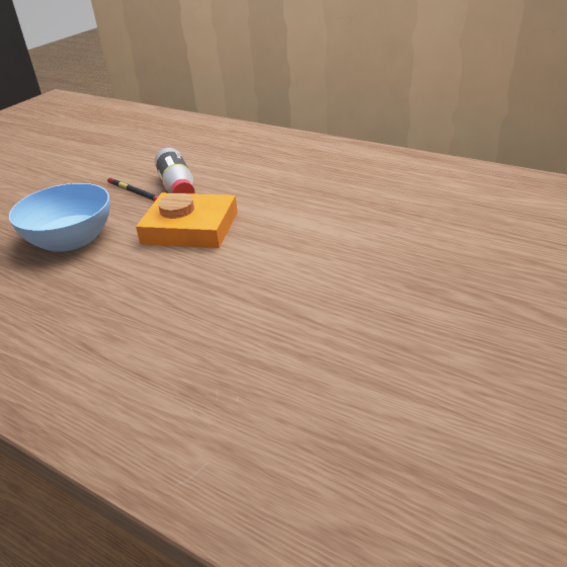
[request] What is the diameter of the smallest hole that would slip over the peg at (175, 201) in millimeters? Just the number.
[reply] 44
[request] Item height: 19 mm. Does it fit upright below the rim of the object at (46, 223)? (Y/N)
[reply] Y
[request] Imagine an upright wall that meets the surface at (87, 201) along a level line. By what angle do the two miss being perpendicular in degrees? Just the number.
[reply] 61
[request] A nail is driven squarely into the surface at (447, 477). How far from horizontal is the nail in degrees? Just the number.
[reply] 90
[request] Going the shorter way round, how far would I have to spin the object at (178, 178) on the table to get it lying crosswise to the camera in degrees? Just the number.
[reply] 70
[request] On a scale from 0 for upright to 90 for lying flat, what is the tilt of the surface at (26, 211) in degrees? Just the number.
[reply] 18
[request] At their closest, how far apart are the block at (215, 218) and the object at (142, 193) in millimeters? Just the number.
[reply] 14
